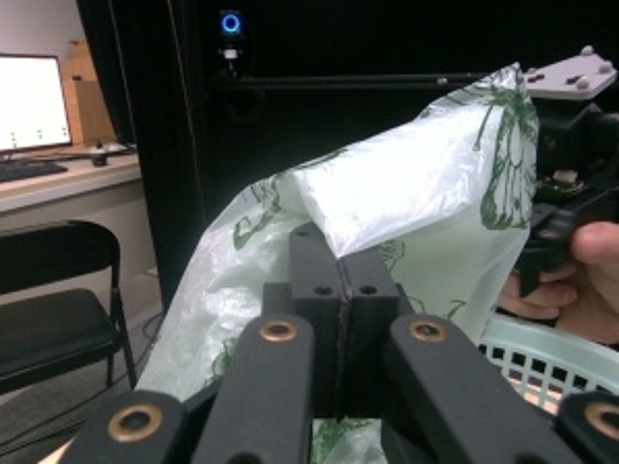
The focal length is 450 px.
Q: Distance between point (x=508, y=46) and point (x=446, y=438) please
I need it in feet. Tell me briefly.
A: About 4.3 feet.
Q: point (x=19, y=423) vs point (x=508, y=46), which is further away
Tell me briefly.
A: It's point (x=19, y=423).
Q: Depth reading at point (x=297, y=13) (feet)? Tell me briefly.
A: Depth: 4.7 feet.
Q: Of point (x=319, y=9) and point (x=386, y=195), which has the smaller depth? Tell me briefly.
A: Point (x=386, y=195).
